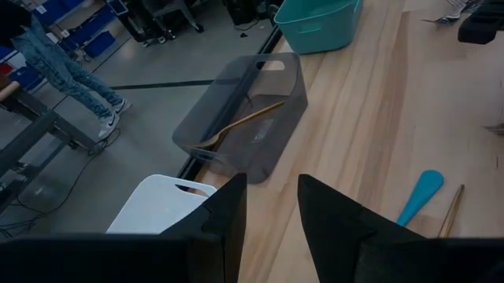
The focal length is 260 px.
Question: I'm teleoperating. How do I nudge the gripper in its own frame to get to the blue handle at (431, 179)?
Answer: Right by 17.4 cm, down by 6.9 cm and forward by 13.8 cm.

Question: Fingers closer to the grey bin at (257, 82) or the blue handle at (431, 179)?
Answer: The blue handle.

